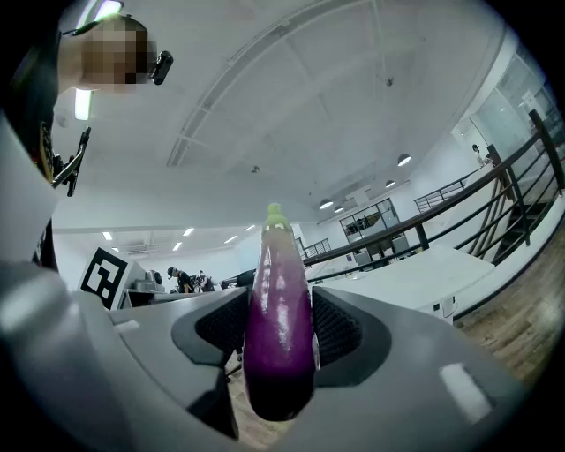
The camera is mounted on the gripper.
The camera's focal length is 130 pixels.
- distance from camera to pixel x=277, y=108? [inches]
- about 85.2 in
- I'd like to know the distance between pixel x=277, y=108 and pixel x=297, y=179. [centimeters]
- about 289.6 cm
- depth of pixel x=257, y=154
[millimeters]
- about 3265 mm
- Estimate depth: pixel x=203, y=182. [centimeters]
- about 279.3 cm
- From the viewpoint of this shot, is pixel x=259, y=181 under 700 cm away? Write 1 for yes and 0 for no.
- 1
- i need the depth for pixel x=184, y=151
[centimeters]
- about 201.8 cm
